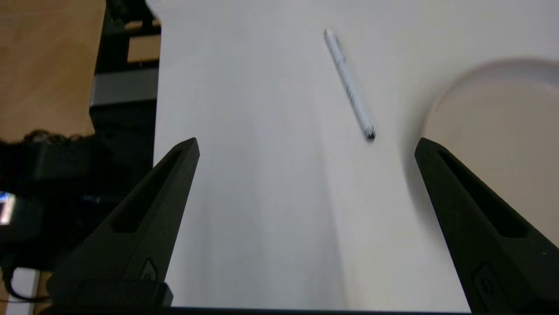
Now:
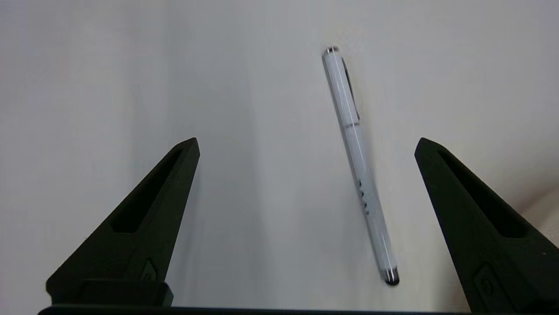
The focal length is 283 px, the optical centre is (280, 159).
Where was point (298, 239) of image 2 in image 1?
[313, 137]
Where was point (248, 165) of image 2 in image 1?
[281, 101]
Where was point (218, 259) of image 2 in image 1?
[265, 148]
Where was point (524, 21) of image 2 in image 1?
[445, 19]
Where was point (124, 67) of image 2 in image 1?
[213, 58]
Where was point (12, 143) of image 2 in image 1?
[158, 95]
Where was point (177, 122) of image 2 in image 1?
[241, 82]
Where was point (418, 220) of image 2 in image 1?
[389, 126]
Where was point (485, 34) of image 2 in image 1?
[421, 27]
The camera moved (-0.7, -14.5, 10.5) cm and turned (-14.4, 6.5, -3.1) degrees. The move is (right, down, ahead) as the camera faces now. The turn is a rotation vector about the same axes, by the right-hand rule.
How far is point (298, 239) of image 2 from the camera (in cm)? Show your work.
In image 1: (313, 137)
Lens distortion: small
With the camera's turn undone = (313, 137) rotated by (14.4, -6.5, 3.1) degrees = (285, 64)
Shift in y = 64 - 239 = -175 px
Pixels from centre = 64 - 159 = -95 px
Depth = (focal length * move down - pixels from centre * move ahead) / shift = (283 * (-14.5) - (-95) * 10.5) / (-175) = (-4103.5 - (-997.5)) / (-175) = -3106 / (-175) = 17.7 cm
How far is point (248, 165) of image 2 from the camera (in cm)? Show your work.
In image 1: (281, 101)
Lens distortion: small
With the camera's turn undone = (281, 101) rotated by (14.4, -6.5, 3.1) degrees = (253, 20)
Shift in y = 20 - 165 = -145 px
Pixels from centre = 20 - 159 = -139 px
Depth = (focal length * move down - pixels from centre * move ahead) / shift = (283 * (-14.5) - (-139) * 10.5) / (-145) = (-4103.5 - (-1459.5)) / (-145) = -2644 / (-145) = 18.2 cm
